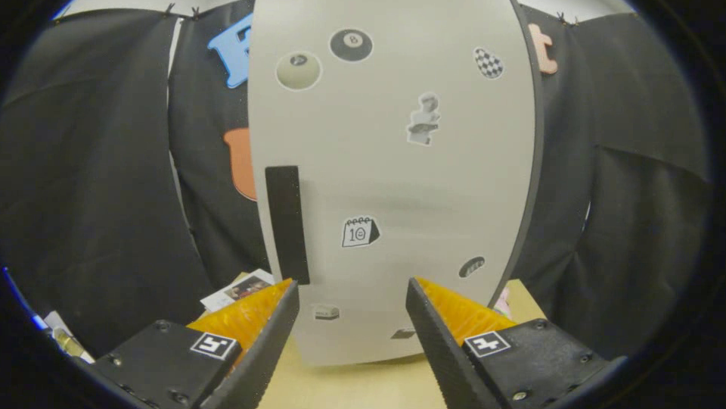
In the actual world, the surface at (232, 268) is how far from the surface at (248, 290)? About 46.6 centimetres.
Estimate the real-world distance between the surface at (184, 73) and the surface at (240, 286). About 104.6 centimetres.
Who is nearer to the camera, the surface at (188, 147) or the surface at (535, 261)? The surface at (188, 147).
